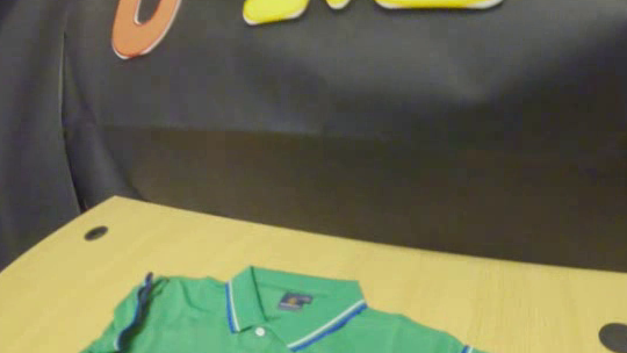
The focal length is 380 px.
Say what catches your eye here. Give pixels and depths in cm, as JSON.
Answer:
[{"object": "wooden table", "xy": [564, 308], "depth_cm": 32.0}]

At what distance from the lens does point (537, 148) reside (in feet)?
1.107

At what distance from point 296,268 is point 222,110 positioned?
0.279m

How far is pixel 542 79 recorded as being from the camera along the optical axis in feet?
0.991

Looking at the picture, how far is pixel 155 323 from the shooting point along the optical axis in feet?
1.289

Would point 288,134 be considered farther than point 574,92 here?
Yes

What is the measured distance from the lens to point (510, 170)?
0.366 metres

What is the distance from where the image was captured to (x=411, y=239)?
49.0 centimetres

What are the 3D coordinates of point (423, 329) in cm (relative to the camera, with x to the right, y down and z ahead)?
(10.4, 17.6, 33.5)

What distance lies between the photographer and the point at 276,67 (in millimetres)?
473

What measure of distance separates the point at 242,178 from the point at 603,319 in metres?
0.544

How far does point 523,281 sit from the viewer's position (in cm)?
38.3

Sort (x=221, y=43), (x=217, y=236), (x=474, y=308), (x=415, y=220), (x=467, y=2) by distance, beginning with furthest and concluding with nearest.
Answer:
(x=217, y=236), (x=221, y=43), (x=415, y=220), (x=474, y=308), (x=467, y=2)

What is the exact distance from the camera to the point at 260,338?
14.04 inches

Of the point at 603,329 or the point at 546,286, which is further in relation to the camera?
the point at 546,286

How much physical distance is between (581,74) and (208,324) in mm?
497

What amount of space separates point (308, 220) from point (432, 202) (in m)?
0.200

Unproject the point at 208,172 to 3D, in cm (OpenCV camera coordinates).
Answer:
(-18.1, -1.2, 61.6)
